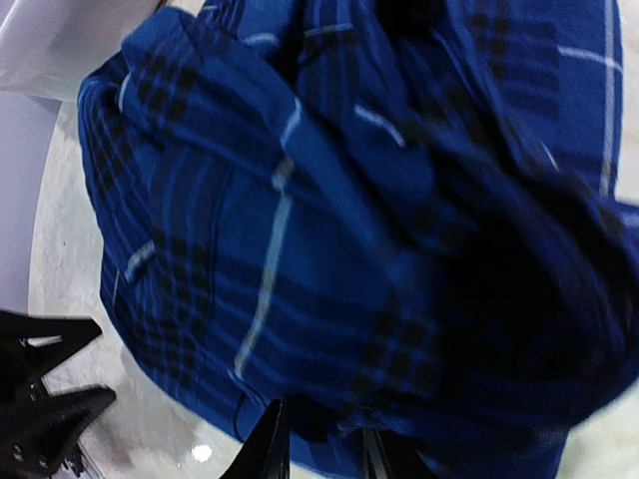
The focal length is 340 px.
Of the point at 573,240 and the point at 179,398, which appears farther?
the point at 179,398

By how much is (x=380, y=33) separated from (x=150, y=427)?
0.317 metres

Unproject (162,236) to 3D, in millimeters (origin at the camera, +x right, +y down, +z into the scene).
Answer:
(-52, -1, 103)

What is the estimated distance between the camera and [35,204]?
0.432 metres

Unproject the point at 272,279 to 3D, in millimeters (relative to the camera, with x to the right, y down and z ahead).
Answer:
(-14, 12, 95)

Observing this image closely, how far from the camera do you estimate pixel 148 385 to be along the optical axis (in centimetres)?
23.5

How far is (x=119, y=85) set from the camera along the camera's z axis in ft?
0.389

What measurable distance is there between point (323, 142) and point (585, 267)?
7.8cm

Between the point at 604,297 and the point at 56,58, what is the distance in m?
0.387

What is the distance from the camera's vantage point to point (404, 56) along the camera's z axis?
0.109m

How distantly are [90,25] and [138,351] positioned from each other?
0.284 metres

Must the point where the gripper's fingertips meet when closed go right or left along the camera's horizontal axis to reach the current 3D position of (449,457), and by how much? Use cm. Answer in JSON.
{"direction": "right", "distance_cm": 3.5}

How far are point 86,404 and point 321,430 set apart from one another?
11.1 cm

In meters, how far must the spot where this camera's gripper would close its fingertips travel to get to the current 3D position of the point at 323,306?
0.034

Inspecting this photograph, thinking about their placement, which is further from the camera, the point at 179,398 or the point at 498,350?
the point at 179,398

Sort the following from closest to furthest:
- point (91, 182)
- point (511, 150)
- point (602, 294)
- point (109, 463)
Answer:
point (602, 294), point (511, 150), point (91, 182), point (109, 463)

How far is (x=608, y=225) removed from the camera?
0.073m

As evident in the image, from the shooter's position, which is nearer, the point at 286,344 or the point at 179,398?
the point at 286,344

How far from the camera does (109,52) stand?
0.251m

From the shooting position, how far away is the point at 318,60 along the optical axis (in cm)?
11.8

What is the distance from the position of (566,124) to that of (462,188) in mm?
55

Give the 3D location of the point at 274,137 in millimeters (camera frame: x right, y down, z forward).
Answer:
(-12, -26, 85)

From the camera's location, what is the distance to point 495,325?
0.087 meters

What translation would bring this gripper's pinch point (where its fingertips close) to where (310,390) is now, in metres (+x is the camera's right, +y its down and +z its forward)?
(-0.005, -0.006, 0.005)

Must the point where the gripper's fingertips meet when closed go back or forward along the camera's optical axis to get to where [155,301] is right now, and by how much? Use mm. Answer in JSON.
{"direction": "forward", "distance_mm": 37}

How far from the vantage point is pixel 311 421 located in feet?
0.327

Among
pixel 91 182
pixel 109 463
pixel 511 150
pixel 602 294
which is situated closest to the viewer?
pixel 602 294
